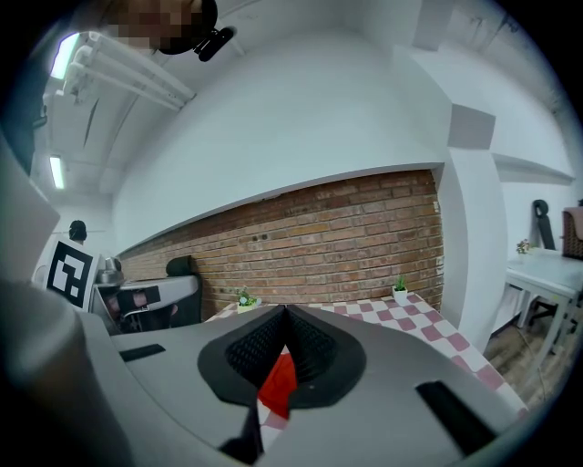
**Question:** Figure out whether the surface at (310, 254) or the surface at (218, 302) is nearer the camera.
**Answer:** The surface at (310, 254)

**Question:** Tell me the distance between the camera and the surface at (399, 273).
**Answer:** Approximately 628 millimetres

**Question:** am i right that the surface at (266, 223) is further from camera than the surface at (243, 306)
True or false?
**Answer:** True

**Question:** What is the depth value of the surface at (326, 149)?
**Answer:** Approximately 577 millimetres

